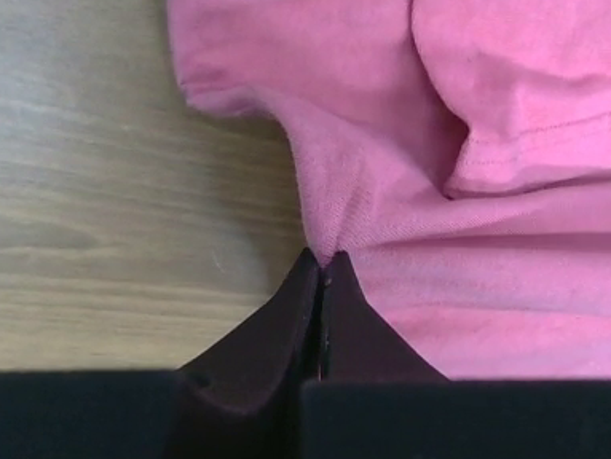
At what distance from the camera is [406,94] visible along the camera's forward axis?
187 mm

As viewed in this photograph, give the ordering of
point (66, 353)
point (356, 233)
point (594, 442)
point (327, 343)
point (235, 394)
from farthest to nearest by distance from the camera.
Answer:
point (66, 353) > point (356, 233) > point (327, 343) > point (235, 394) > point (594, 442)

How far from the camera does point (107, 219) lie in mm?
197

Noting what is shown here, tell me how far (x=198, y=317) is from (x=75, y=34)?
0.332 feet

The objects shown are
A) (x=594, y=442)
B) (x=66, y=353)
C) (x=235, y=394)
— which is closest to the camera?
(x=594, y=442)

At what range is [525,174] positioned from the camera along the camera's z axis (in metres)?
0.196

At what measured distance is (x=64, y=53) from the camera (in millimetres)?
172

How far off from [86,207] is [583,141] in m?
0.160

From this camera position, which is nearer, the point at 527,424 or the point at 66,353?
the point at 527,424

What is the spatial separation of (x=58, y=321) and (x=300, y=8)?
12.6 cm

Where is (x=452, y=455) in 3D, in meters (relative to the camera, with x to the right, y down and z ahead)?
(0.007, 0.011, 0.031)

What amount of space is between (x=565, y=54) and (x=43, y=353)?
0.197m

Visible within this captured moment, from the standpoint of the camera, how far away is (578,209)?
0.677ft

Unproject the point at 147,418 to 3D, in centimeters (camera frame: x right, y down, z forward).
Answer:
(-0.8, 1.0, 3.5)

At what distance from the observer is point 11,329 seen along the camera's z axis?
0.682 ft

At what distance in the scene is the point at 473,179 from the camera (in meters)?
0.186

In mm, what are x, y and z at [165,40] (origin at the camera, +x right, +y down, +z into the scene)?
(-39, -53, 176)

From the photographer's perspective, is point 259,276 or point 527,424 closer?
point 527,424

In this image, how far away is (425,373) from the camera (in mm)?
77

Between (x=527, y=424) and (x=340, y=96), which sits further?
(x=340, y=96)

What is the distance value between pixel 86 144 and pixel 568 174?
153mm

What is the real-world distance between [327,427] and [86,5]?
16.3 cm

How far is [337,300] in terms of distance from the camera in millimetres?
110
